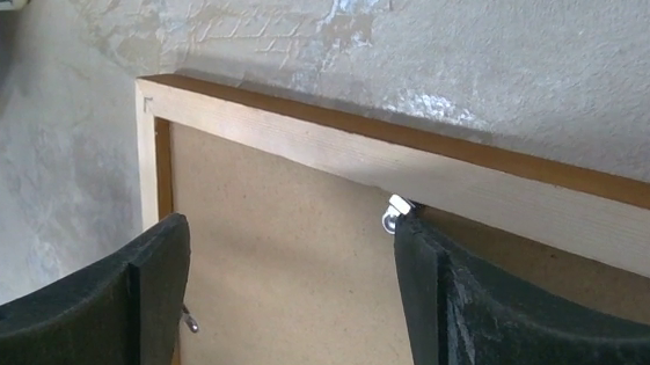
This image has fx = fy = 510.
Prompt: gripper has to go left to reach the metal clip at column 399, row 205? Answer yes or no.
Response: no

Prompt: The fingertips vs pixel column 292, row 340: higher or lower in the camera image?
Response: In the camera image, the fingertips appear higher than pixel column 292, row 340.

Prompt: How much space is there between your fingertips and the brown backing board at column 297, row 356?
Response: Distance is 8.5cm.

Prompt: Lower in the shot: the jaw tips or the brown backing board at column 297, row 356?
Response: In the shot, the brown backing board at column 297, row 356 appears lower than the jaw tips.

